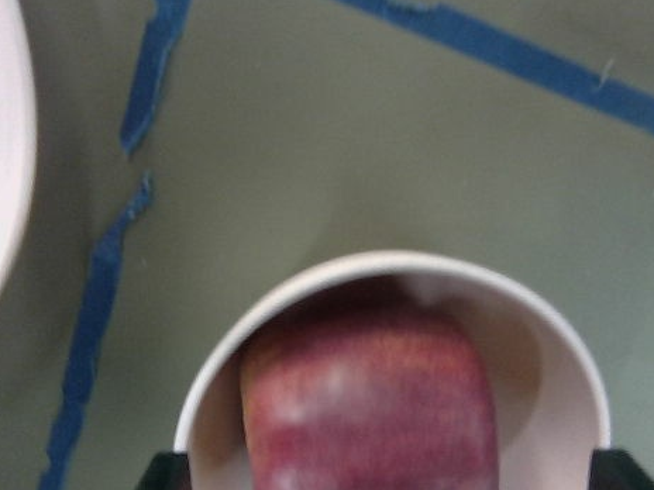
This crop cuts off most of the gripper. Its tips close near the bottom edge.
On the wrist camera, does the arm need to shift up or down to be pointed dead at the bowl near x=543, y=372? up
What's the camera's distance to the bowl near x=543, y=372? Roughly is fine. about 8 in
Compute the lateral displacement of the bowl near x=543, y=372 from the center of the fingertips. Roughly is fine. right 2 in
